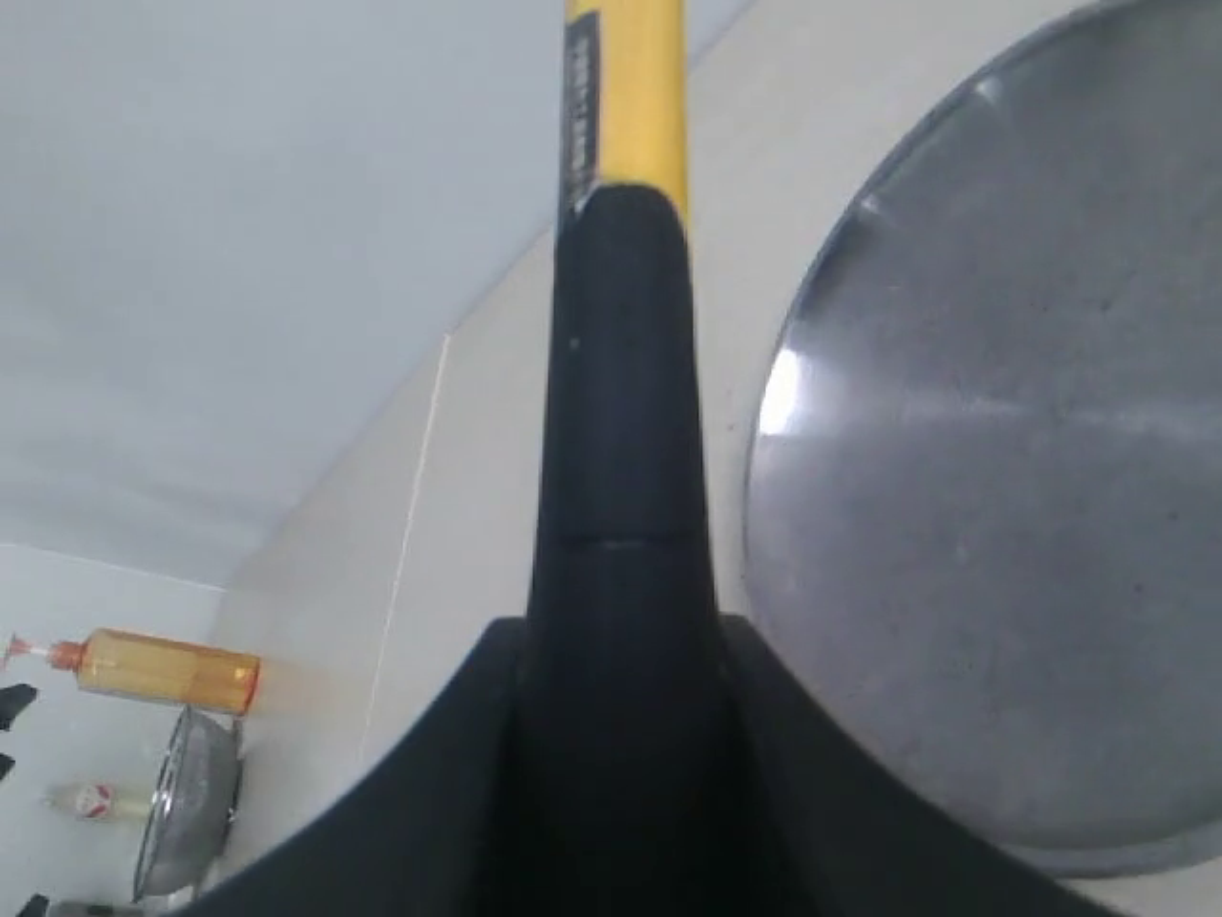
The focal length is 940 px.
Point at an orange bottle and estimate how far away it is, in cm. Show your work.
Pixel: (153, 673)
Edge pixels: (130, 698), (141, 634)
Size in pixels = sqrt((141 - 130)^2 + (698 - 634)^2) = 65 px
Real size ≈ 8.4 cm
Depth = focal length * real size / size in pixels = 940 * 8.4 / 65 = 121.5 cm
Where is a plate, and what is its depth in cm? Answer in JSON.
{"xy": [993, 480], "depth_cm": 23.1}
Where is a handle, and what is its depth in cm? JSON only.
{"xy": [623, 383], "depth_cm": 9.3}
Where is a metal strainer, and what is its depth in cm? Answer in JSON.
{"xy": [182, 824], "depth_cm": 109.1}
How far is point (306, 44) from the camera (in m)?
0.509
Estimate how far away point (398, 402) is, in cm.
90.7
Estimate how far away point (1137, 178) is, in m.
0.217
